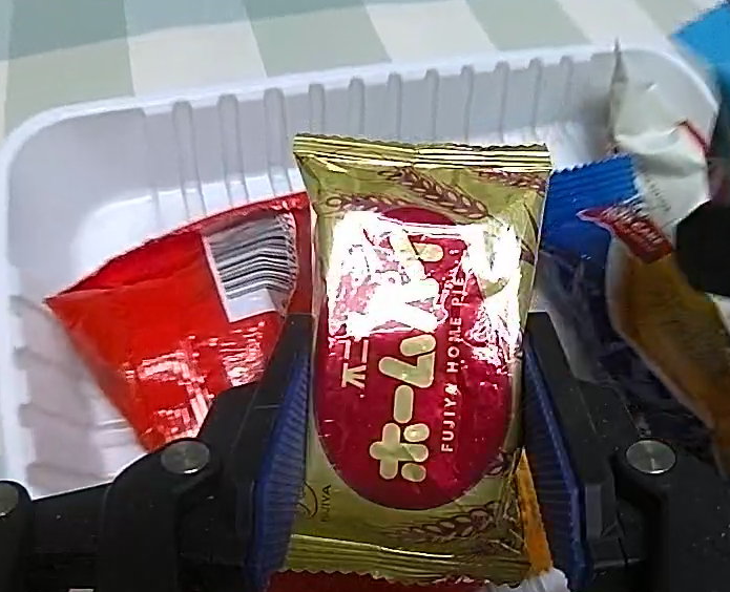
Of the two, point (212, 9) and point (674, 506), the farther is point (212, 9).
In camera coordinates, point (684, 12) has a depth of 31.4 centimeters.
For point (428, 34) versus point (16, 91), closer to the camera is point (16, 91).
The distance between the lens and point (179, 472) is 8.0 centimeters.
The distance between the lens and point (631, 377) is 18.3 centimeters.
